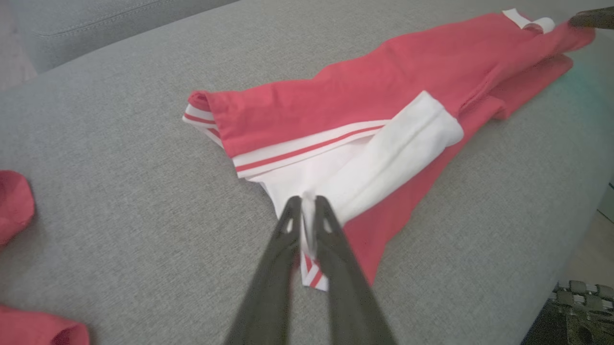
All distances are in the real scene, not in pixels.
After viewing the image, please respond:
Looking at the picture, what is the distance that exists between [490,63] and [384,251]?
20.1 centimetres

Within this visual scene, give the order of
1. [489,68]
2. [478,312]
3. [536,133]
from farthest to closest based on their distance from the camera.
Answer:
[536,133]
[489,68]
[478,312]

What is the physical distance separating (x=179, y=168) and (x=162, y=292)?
0.281 feet

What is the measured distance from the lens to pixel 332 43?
0.836 feet

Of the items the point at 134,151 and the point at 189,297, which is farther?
the point at 134,151

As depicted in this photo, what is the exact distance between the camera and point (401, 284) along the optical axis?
0.513ft

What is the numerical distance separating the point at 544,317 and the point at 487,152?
0.14 m

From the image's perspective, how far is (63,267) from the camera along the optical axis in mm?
139

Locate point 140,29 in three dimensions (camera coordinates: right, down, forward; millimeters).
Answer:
(-277, -258, 376)

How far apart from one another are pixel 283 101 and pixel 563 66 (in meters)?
0.34

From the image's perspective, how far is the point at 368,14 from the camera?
0.29 m

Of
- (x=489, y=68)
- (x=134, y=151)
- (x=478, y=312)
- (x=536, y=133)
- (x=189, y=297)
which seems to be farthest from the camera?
(x=536, y=133)

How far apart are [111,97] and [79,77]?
0.07 m

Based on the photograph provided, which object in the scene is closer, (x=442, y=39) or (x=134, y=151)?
(x=134, y=151)

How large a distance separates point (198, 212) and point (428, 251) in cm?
16.5

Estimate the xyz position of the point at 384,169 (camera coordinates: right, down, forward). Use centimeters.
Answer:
(4.2, -0.7, 12.6)

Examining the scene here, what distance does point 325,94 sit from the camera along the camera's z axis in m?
0.18

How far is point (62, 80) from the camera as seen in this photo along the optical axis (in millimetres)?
228

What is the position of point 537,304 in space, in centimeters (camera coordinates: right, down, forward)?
(18.0, 9.5, 17.3)

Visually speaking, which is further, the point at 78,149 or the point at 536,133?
the point at 536,133

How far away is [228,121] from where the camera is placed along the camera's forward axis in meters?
0.16

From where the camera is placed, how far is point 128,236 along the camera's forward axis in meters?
0.15

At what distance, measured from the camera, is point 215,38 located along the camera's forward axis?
258 mm
